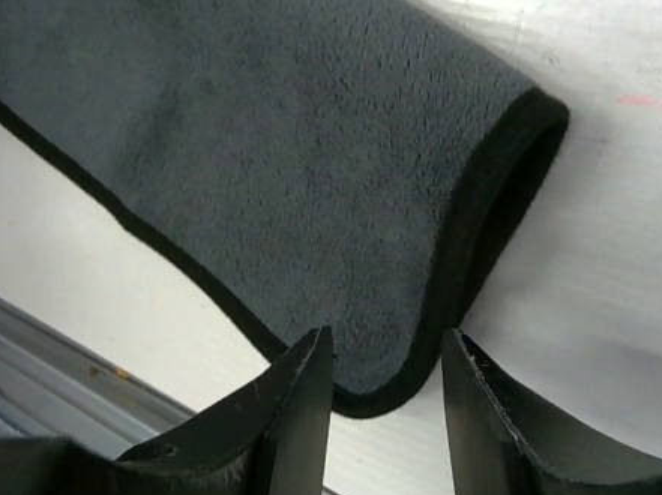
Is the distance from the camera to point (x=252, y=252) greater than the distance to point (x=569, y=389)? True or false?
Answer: true
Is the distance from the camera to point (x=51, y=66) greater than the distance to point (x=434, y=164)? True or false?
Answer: true
